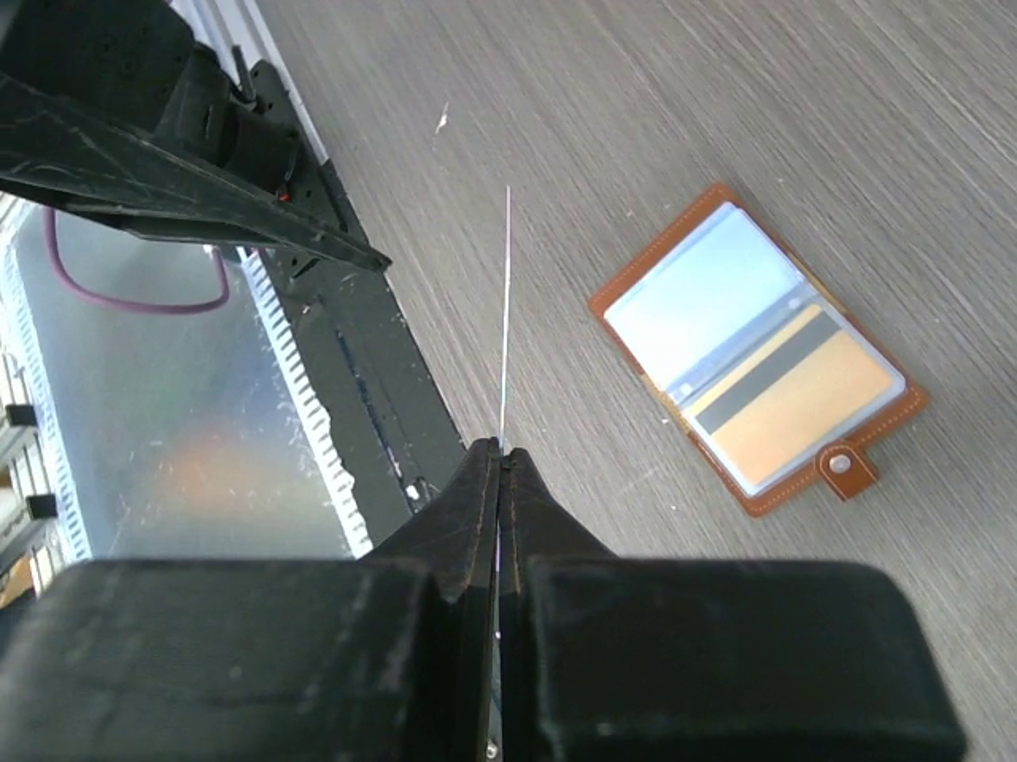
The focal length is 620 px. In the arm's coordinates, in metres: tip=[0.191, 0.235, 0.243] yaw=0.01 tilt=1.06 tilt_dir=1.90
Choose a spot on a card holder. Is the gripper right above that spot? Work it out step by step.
Card holder: pixel (782, 389)
Going straight down, the gripper lands at: (699, 449)
Offset right in the image ≈ 0.044 m
Offset up in the image ≈ 0.032 m
Image right, in the arm's axes = (cos(yaw), sin(yaw)) = (cos(0.01), sin(0.01)) = (1.000, 0.010)
Image up, in the arm's axes = (-sin(yaw), cos(yaw)) = (-0.010, 1.000)
Move = offset right * image right + offset up * image up = 0.044 * (1.000, 0.010) + 0.032 * (-0.010, 1.000) = (0.044, 0.032) m
New position = tip + move = (0.191, 0.235) + (0.044, 0.032) = (0.235, 0.267) m
Length of the move = sqrt(0.044^2 + 0.032^2) = 0.054 m
Lined up (within 0.02 m)? 0.054 >= 0.02, so no
